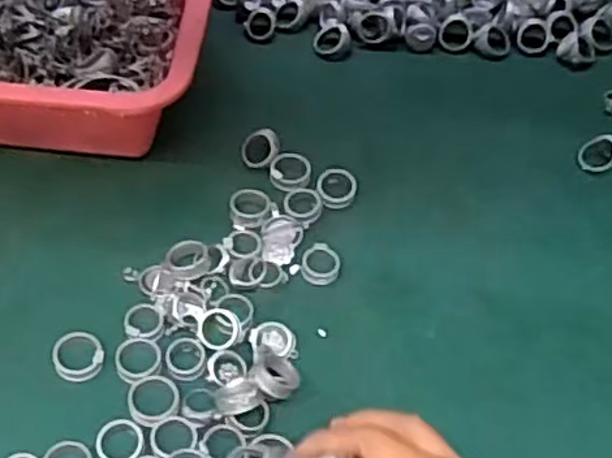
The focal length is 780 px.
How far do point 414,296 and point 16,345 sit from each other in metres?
0.237

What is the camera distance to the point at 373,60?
0.626 metres

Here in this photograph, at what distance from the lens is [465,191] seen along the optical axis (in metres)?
0.534

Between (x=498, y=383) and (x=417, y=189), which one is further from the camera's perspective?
(x=417, y=189)

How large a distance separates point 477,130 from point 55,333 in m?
0.331

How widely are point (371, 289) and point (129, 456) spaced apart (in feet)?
0.580

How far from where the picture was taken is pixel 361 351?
0.452 meters

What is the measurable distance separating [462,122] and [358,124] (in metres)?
0.075

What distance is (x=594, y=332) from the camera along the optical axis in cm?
47.5

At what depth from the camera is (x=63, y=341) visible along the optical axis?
0.425 m

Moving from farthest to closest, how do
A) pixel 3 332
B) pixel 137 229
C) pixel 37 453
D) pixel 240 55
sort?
1. pixel 240 55
2. pixel 137 229
3. pixel 3 332
4. pixel 37 453

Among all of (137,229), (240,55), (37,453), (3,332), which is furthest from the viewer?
(240,55)

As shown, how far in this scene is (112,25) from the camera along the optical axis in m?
0.554

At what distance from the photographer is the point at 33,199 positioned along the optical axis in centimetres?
49.3

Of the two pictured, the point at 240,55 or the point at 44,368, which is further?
the point at 240,55

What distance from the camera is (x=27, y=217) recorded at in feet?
1.584

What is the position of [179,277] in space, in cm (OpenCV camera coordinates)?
(-7.7, 2.9, 46.1)

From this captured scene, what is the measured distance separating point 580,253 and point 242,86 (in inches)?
10.31

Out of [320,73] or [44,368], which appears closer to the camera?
[44,368]

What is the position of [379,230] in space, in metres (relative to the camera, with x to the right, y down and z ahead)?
(0.045, 0.002, 0.503)

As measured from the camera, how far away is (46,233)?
47.7cm

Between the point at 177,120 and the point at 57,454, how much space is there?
0.868 feet

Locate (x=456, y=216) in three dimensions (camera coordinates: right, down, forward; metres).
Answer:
(0.094, -0.007, 0.519)
